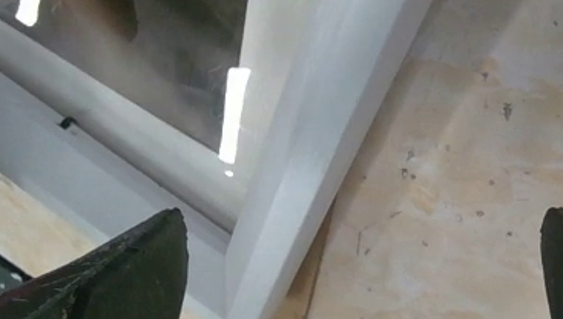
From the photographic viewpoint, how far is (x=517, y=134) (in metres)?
0.165

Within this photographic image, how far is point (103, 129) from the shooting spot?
26.5 centimetres

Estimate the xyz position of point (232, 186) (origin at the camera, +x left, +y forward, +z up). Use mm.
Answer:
(16, 242, -9)

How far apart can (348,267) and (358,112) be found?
81 millimetres

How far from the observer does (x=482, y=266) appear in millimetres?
199

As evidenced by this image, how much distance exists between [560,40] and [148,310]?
0.105 meters

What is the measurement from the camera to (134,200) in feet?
0.778

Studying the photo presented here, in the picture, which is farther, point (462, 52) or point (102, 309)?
point (462, 52)

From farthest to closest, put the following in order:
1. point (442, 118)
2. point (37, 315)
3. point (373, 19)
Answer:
point (442, 118) > point (373, 19) > point (37, 315)

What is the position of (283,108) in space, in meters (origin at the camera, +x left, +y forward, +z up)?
(-0.001, 0.197, 0.015)

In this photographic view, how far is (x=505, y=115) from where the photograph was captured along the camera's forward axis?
164 millimetres

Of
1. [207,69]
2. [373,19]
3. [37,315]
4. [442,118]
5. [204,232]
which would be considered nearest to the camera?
[37,315]

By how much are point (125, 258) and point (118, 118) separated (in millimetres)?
149

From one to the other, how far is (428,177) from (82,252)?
0.217 metres

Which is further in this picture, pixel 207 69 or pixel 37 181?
pixel 37 181

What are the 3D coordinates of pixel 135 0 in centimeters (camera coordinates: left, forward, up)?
(4.5, 21.7, 5.0)

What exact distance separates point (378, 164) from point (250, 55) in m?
0.050

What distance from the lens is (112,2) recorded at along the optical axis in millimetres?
223

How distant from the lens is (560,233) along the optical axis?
0.422ft

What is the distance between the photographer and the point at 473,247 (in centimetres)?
19.6

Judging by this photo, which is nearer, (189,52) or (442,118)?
(442,118)

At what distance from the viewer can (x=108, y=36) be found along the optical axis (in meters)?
0.235

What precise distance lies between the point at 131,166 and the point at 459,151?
0.412 feet
